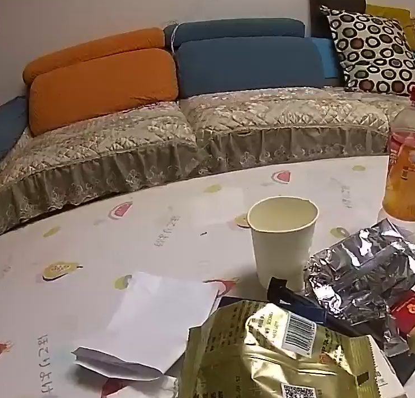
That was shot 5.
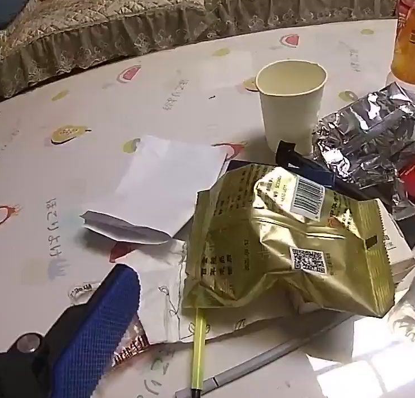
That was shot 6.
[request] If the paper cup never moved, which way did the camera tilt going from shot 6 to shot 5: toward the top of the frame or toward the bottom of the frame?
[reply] toward the top of the frame
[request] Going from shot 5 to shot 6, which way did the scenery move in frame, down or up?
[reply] up
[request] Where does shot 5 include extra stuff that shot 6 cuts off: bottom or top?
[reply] top
